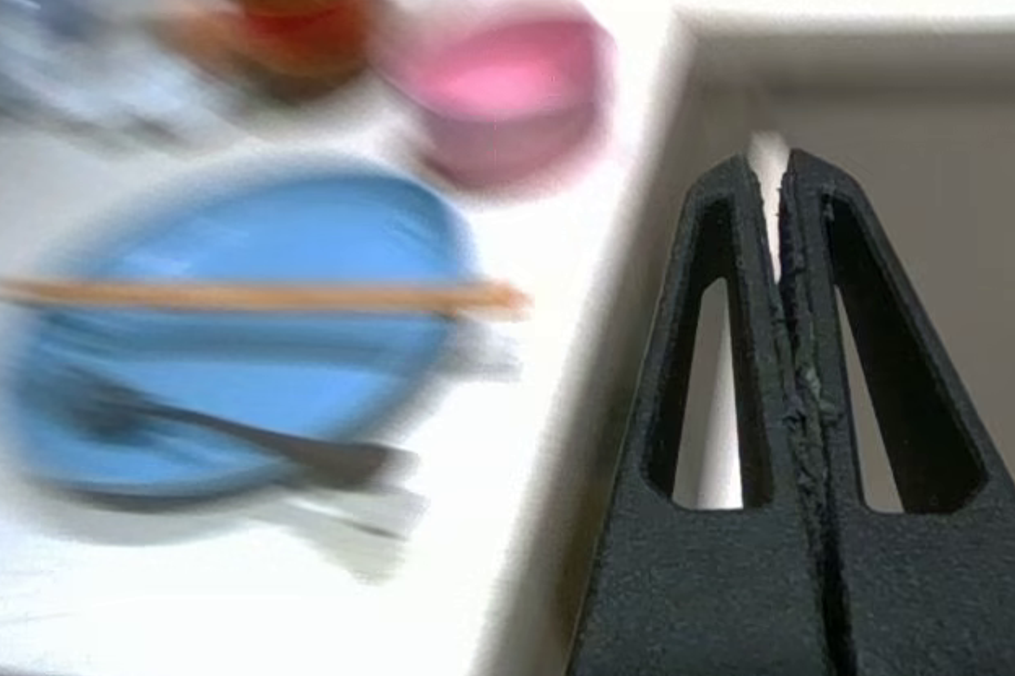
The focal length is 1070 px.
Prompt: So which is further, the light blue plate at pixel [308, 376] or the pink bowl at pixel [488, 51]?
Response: Probably the pink bowl.

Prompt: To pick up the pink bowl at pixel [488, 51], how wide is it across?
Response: Probably around 4.3 inches.

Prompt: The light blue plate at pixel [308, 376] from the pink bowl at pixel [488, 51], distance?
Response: 9.5 inches

